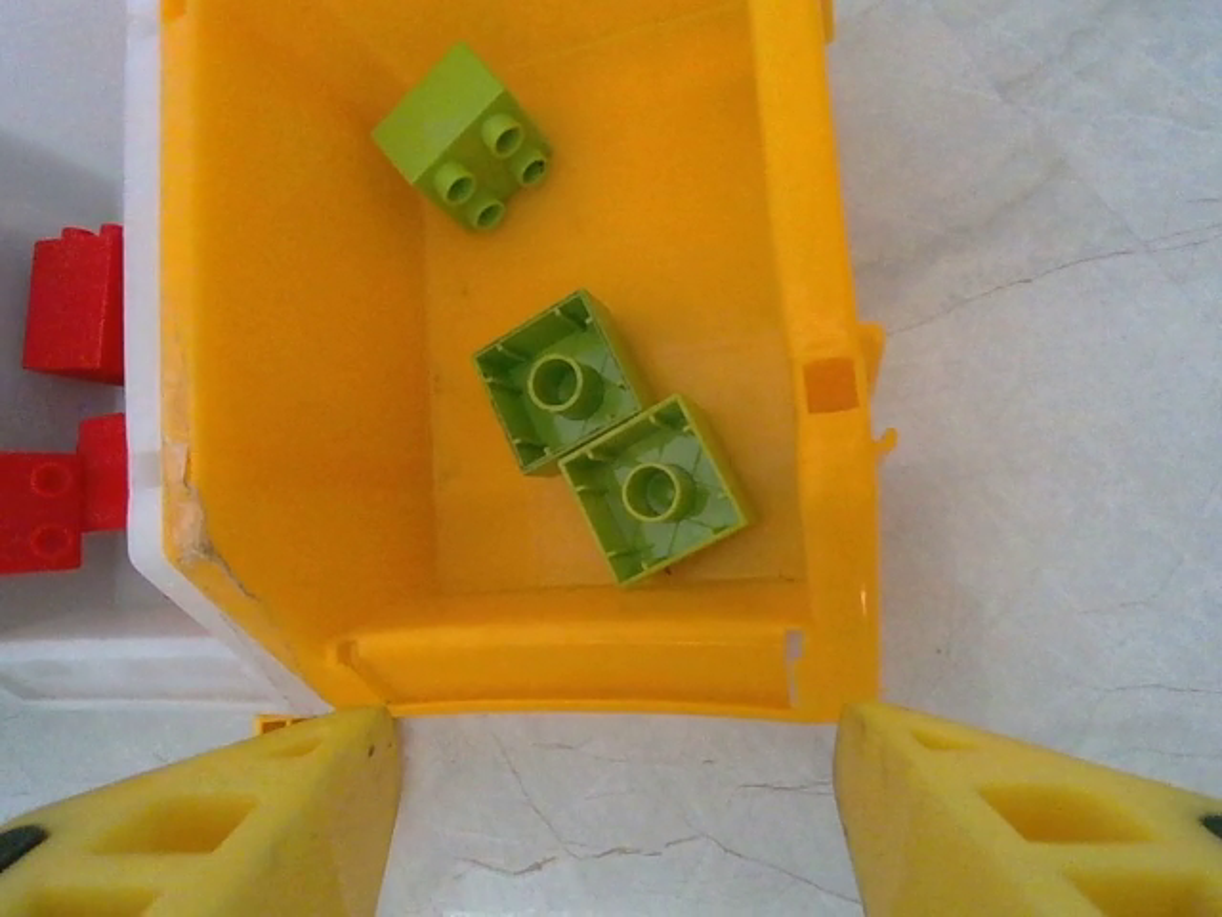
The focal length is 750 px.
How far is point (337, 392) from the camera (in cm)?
16.8
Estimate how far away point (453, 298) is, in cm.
20.4
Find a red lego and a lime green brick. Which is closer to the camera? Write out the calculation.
Red lego: pixel (73, 319), depth ≈ 21.0 cm
Lime green brick: pixel (461, 138), depth ≈ 17.3 cm
Compare the depths: 17.3 < 21.0
Closer: lime green brick
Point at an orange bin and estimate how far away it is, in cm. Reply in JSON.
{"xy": [354, 514], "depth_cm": 16.9}
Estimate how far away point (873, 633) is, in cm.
11.8
